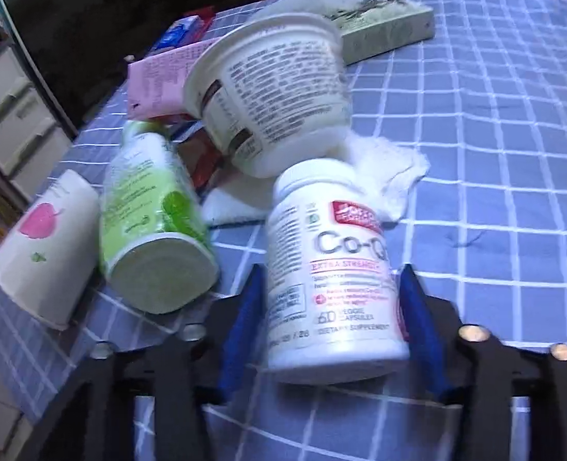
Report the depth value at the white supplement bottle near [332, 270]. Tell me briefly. 9.5 cm, roughly.
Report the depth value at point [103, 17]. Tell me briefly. 107.9 cm, roughly.
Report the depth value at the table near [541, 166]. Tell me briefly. 12.9 cm, roughly.
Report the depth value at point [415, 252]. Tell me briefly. 13.3 cm, roughly.
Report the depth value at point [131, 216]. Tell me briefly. 12.4 cm, roughly.
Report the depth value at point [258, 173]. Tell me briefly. 14.0 cm, roughly.
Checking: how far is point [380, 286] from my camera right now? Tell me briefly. Depth: 9.4 cm.
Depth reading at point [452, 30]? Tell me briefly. I'd estimate 23.2 cm.
